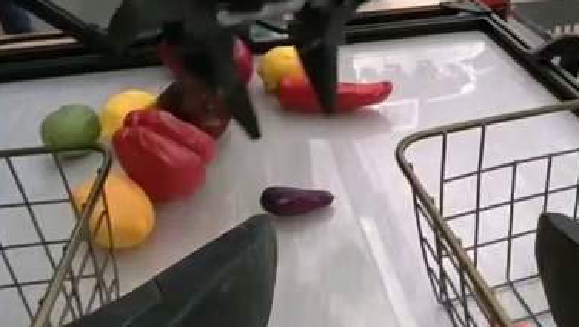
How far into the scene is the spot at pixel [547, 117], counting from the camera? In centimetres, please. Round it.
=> 49 cm.
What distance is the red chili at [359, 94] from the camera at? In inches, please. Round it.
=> 21 in.
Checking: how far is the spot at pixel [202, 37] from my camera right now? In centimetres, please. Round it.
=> 30 cm.
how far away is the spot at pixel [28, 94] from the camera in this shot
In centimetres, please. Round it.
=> 66 cm.
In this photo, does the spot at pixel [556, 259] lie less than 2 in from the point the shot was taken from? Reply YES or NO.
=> NO.
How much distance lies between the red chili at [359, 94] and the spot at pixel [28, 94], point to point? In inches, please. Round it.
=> 16 in.
